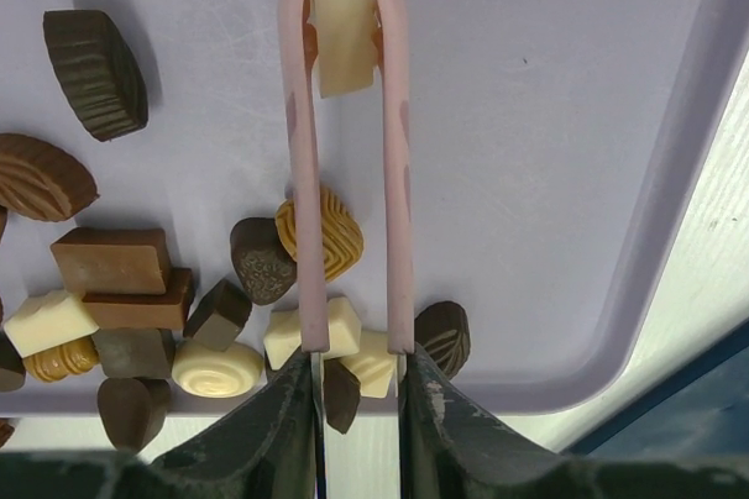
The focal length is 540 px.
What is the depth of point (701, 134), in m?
0.17
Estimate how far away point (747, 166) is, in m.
0.19
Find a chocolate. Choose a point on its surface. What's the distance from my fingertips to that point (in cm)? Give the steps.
Where the fingertips would meet: at (361, 350), depth ≈ 14.9 cm
Chocolate: at (26, 173), depth ≈ 16.8 cm
Ahead = object depth - fingertip depth = 16.8 - 14.9 = 1.9 cm
Right of the fingertips ≈ -10.7 cm
Down from the fingertips ≈ -5.4 cm
Straight-line distance = √(ahead² + right² + down²) = √(1.9² + (-10.7)² + (-5.4)²) = 12.1 cm
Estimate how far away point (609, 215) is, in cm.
19.5
